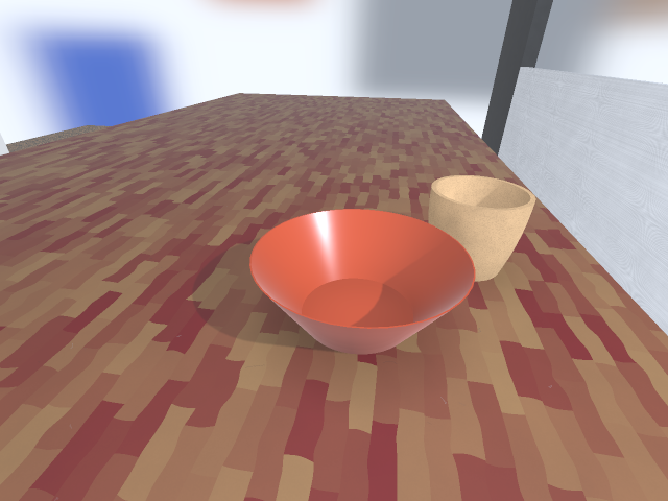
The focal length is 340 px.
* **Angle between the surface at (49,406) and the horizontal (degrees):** 0
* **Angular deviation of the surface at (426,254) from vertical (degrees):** 31
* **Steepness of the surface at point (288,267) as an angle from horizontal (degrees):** 59
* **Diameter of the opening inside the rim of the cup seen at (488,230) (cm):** 7.8
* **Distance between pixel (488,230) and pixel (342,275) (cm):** 12.7
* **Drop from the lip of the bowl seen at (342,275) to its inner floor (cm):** 5.3
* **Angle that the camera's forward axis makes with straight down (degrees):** 60
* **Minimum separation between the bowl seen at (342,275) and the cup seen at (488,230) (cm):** 1.5
